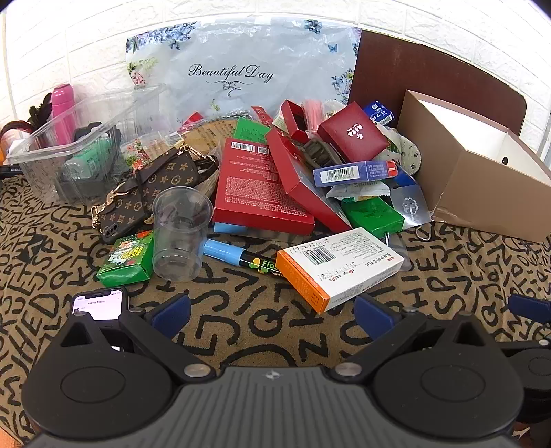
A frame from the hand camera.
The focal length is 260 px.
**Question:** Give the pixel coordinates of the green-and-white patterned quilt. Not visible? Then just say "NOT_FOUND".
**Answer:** NOT_FOUND

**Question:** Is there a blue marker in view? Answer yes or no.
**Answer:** yes

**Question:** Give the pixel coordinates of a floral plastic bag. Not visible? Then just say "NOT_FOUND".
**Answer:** (237, 75)

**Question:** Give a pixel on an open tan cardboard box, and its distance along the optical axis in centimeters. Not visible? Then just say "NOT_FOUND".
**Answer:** (482, 179), 23.9 centimeters

